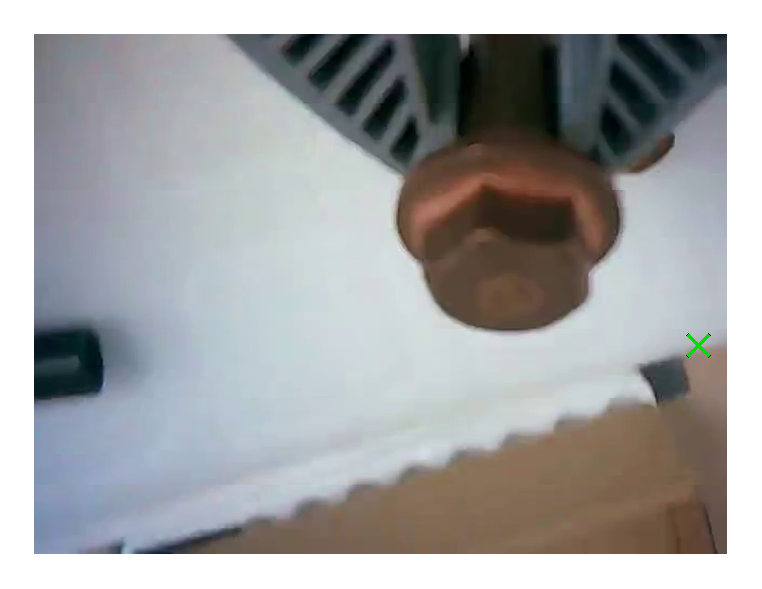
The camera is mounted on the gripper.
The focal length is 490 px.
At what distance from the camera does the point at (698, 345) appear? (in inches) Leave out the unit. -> 9.4
